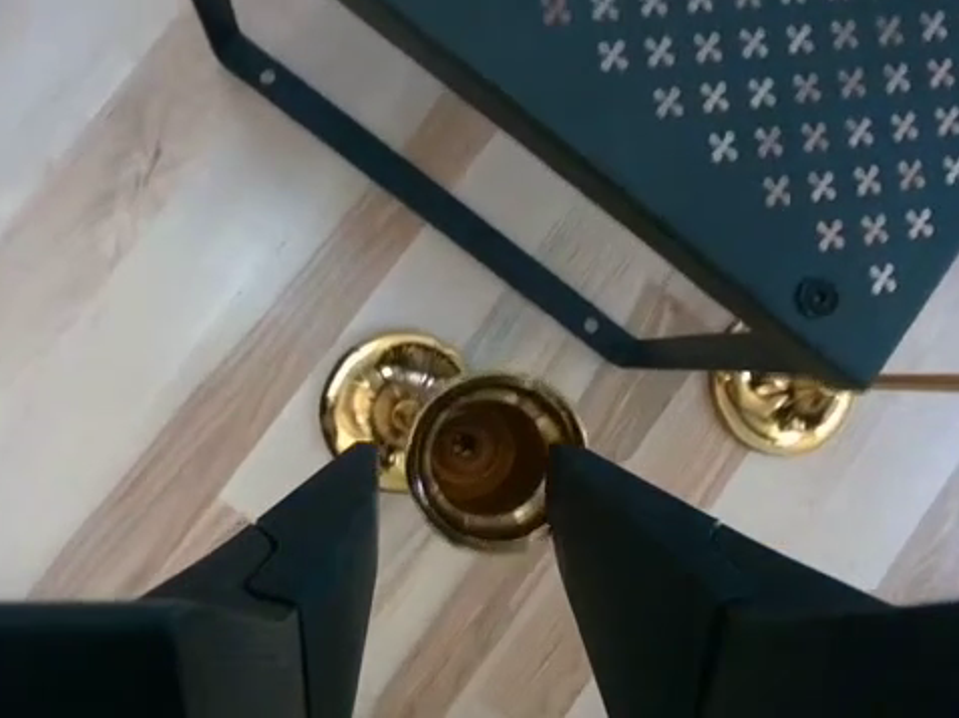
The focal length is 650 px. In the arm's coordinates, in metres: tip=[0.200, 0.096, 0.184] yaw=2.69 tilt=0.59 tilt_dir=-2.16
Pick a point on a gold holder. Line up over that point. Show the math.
Gold holder: at (465, 429)
Going straight down, the gripper lands at: (458, 480)
Gap right in the picture ~ 0.002 m
Gap up in the picture ~ 0.010 m
Picture right, in the arm's axes = (cos(yaw), sin(yaw)) = (cos(2.69), sin(2.69)) = (-0.900, 0.436)
Picture up, in the arm's axes = (-sin(yaw), cos(yaw)) = (-0.436, -0.900)
Move = gap right * picture right + gap up * picture up = 0.002 * (-0.900, 0.436) + 0.010 * (-0.436, -0.900) = (-0.006, -0.008) m
Goal = tip + move = (0.200, 0.096) + (-0.006, -0.008) = (0.194, 0.088) m
Distance to move = sqrt((-0.006)**2 + (-0.008)**2) = 0.010 m
Lined up already (within 0.02 m)? 0.010 < 0.02, so yes
